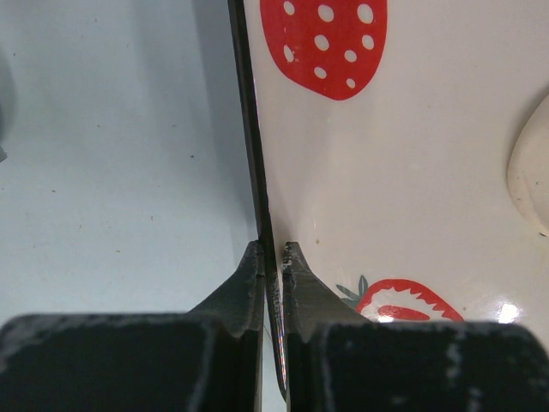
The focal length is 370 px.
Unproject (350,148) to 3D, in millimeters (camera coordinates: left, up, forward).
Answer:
(-30, 22, 144)

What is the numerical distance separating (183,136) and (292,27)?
0.185 feet

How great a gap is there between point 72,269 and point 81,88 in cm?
7.8

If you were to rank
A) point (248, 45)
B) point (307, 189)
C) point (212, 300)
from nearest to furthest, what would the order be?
point (212, 300), point (248, 45), point (307, 189)

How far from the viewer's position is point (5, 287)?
167 millimetres

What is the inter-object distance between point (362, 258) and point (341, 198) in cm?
3.1

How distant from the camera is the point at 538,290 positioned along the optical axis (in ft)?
0.56

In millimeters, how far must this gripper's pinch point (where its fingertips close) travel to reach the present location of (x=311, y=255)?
20

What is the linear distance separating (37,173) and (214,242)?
76 millimetres

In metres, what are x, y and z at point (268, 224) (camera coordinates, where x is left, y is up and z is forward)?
(0.002, -0.008, 0.156)

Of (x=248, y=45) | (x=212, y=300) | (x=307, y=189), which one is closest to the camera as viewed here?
(x=212, y=300)

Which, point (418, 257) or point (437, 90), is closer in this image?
point (437, 90)

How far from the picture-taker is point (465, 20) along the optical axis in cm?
12.7

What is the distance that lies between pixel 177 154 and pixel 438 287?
13.1 centimetres

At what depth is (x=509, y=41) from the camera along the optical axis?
0.426 feet

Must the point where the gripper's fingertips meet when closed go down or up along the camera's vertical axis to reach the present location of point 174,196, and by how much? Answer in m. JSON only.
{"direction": "up", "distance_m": 0.023}

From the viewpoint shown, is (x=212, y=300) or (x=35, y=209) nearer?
(x=212, y=300)

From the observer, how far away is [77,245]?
0.524 ft

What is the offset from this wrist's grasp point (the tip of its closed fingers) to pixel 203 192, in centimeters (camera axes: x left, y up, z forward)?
(3.0, 2.5, 0.3)

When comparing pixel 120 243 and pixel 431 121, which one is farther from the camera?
pixel 120 243

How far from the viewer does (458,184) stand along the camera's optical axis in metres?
0.15

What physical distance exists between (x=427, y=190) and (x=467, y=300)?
6.3 cm

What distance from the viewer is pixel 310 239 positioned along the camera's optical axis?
159 mm

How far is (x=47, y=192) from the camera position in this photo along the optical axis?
151 mm

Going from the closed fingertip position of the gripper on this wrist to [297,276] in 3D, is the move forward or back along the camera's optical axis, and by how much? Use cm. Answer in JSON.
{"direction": "back", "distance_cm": 4.4}

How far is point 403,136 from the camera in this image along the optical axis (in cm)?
14.2

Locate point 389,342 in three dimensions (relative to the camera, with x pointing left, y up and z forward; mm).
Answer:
(-10, -12, 33)
